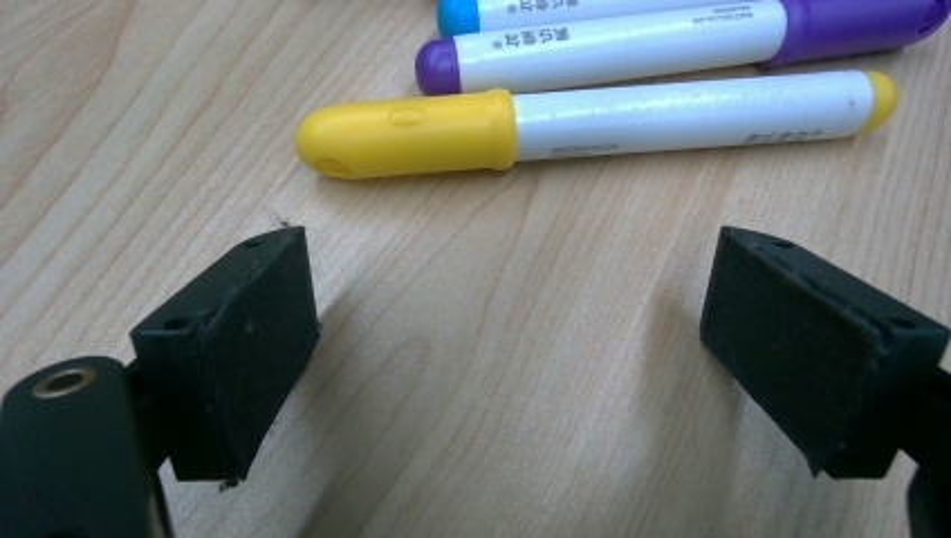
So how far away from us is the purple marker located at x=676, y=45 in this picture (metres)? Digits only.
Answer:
0.115
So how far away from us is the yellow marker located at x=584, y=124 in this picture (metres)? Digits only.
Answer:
0.104
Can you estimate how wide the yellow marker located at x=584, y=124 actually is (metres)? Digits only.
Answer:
0.014
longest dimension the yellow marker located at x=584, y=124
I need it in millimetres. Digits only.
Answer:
133
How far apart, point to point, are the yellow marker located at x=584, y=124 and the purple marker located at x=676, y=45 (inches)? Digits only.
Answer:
1.4
